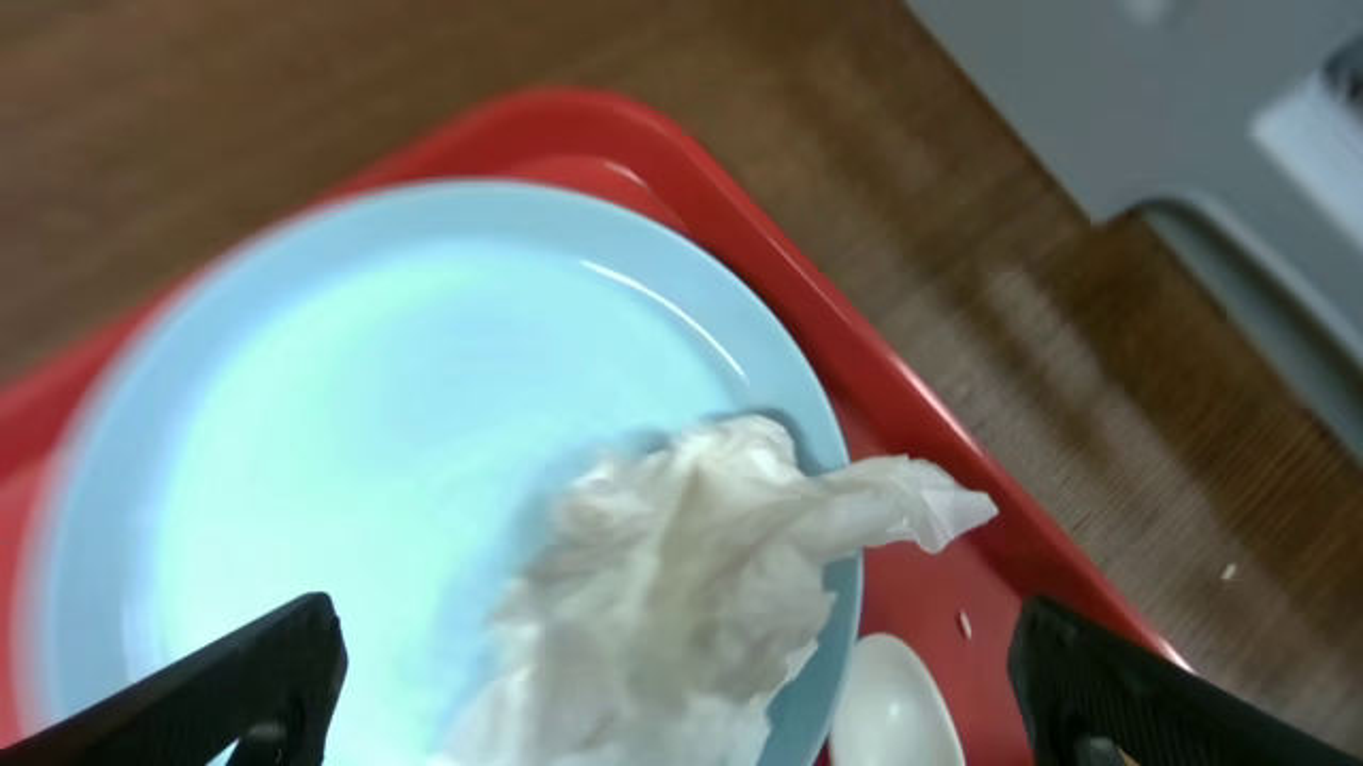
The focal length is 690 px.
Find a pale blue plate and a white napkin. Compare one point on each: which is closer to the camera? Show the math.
Pale blue plate: at (465, 332), depth ≈ 18.7 cm
White napkin: at (661, 618), depth ≈ 14.4 cm
Depths: 14.4 < 18.7
Answer: white napkin
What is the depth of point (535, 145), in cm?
20.6
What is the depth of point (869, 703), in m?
0.166
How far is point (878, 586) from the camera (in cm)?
18.8
